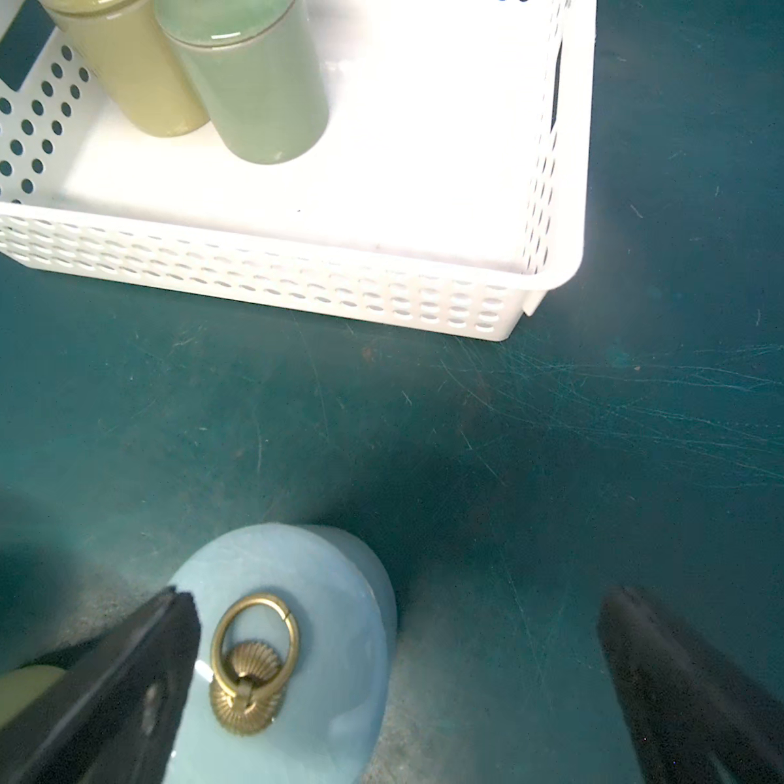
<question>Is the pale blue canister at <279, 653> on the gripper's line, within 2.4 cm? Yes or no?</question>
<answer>No</answer>
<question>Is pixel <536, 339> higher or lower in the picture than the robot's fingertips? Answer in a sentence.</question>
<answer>In the picture, pixel <536, 339> appears higher than the robot's fingertips.</answer>
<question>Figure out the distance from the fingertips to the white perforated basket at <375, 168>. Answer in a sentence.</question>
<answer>I estimate 27.8 cm.</answer>
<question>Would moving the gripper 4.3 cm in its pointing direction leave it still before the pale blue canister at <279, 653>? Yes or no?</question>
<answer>No</answer>
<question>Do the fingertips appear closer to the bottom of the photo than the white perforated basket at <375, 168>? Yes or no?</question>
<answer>Yes.</answer>
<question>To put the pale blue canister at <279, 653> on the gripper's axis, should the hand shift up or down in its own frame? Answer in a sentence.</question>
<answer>Shift down.</answer>
